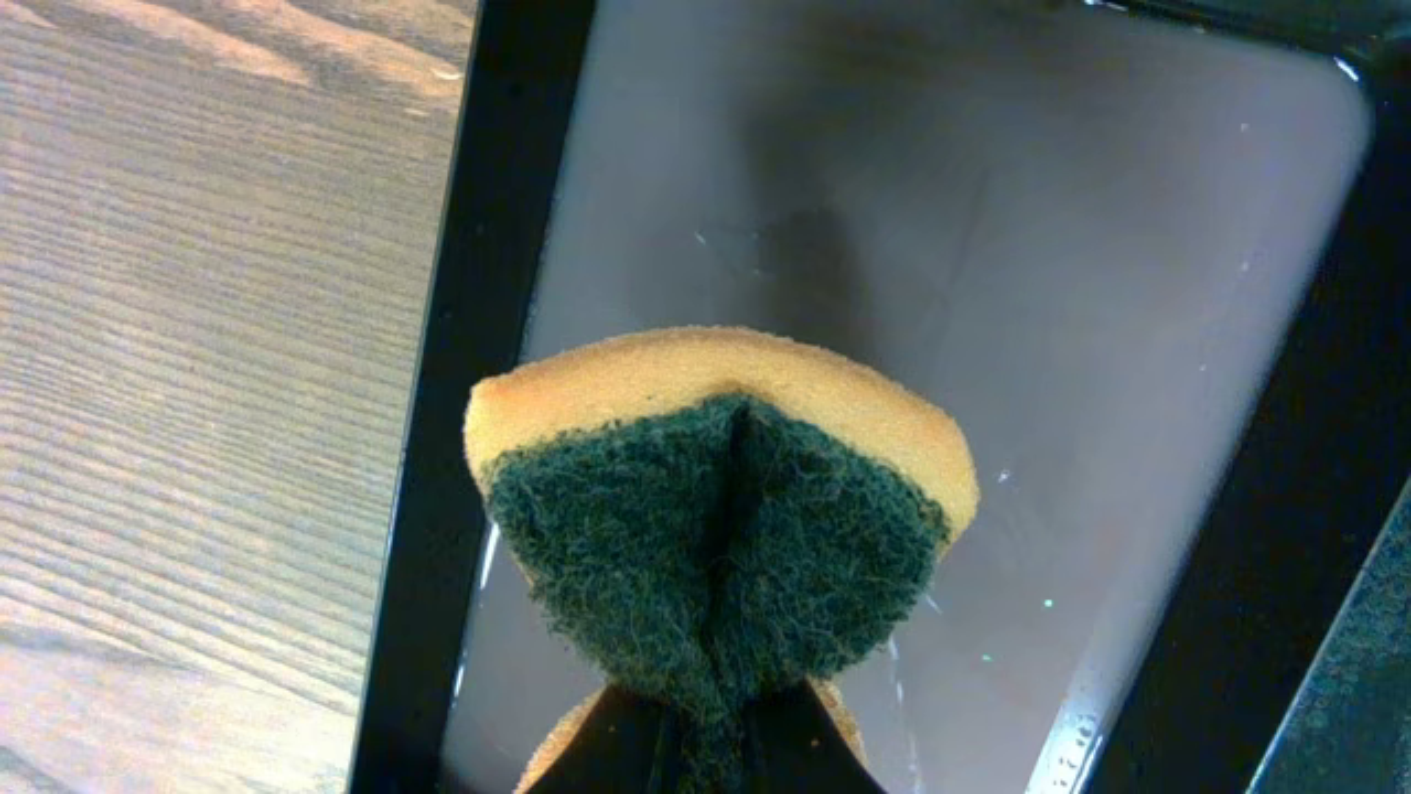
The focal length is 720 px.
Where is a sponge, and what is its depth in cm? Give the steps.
Pixel: (728, 484)
Endpoints: (601, 343), (862, 656)
Apparent size = √((862 - 601)² + (656 - 343)²) = 408 px
True size ≈ 4.4 cm
Distance from the camera = focal length · true size / apparent size = 720 · 4.4 / 408 = 7.8 cm
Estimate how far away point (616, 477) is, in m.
0.073
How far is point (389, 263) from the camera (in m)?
0.188
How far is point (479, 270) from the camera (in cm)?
15.6
